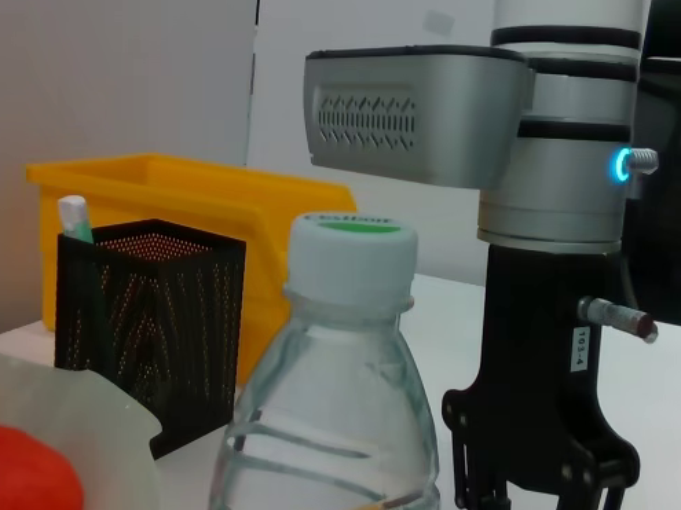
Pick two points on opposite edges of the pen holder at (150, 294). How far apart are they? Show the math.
True span ≈ 9.7 cm
Edge pixels: (55, 335), (237, 341)
Apparent span = √((237 - 55)² + (341 - 335)²) = 182 px
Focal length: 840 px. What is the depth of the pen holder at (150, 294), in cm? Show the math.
Distance = focal length × true span / apparent span = 840 × 9.7 / 182 = 44.8 cm
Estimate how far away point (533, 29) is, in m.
0.273
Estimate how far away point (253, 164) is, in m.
0.933
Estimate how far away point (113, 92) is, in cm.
71.0
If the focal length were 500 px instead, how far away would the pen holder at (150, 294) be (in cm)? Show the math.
Distance = focal length × true span / apparent span = 500 × 9.7 / 182 = 26.6 cm
